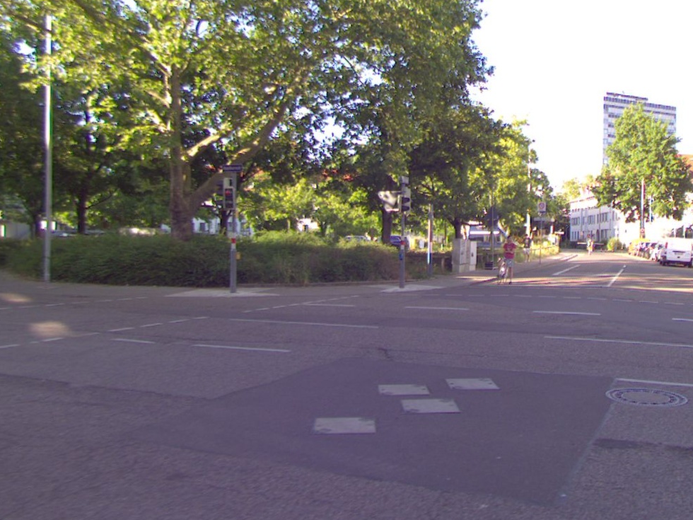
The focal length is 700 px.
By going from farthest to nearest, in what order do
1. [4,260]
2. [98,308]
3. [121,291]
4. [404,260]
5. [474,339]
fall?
[4,260] > [404,260] > [121,291] > [98,308] > [474,339]

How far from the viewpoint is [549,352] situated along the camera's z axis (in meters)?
8.80

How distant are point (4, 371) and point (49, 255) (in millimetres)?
17043

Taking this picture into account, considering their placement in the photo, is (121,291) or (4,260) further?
(4,260)

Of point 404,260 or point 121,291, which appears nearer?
point 121,291

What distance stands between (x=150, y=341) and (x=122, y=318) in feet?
10.6

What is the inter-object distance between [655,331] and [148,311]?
9.49 metres

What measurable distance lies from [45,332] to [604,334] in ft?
27.9

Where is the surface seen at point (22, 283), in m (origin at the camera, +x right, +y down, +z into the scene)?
(-9.63, 0.65, 22.76)

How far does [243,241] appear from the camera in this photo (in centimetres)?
2348

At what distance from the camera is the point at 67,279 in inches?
926

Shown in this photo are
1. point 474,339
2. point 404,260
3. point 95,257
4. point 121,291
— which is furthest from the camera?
point 404,260

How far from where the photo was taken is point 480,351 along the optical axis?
29.5 feet

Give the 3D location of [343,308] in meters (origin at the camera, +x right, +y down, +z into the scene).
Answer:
(-0.02, 0.98, 15.00)

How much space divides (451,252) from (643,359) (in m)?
24.9

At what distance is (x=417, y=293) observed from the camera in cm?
1967

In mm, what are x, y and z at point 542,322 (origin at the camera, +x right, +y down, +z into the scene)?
(3468, 1062, 12091)

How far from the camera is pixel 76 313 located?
549 inches

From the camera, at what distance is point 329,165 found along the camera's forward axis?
32.9 meters

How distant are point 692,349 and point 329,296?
10910 mm

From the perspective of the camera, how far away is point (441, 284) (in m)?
23.5

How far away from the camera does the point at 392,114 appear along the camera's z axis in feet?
79.5
